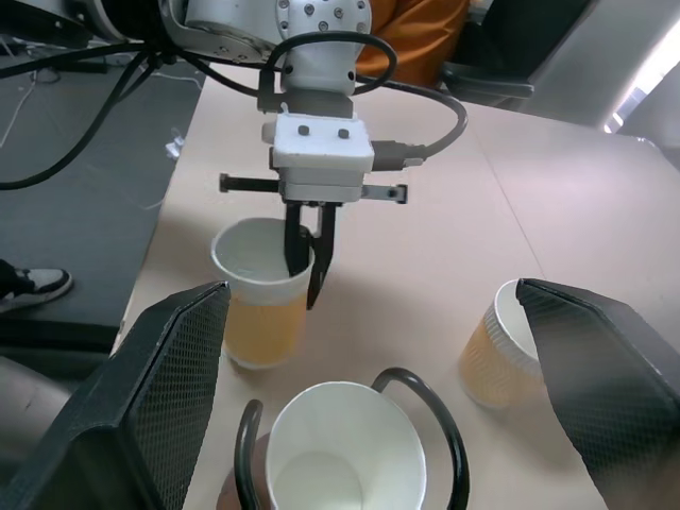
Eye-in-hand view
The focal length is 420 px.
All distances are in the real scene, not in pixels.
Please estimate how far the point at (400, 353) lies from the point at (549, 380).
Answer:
265 mm
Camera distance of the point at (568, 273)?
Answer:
468 mm
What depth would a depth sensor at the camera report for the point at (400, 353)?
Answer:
347 mm
